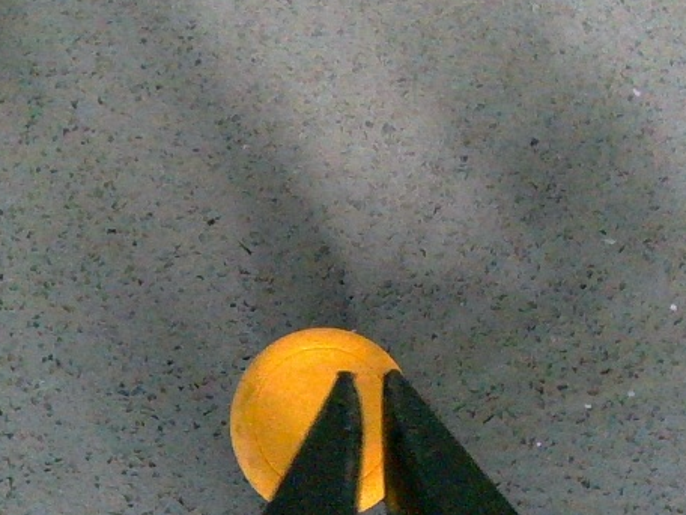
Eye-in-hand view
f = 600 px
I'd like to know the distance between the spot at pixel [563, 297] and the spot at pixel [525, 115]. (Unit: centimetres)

7.0 cm

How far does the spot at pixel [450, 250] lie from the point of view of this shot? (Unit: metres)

0.204 m

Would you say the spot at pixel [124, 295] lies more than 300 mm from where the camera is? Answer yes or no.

no

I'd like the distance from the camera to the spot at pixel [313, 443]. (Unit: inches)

3.2 in

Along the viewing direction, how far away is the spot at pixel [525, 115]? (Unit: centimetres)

22.3 cm

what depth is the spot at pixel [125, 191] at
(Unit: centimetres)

20.6 cm

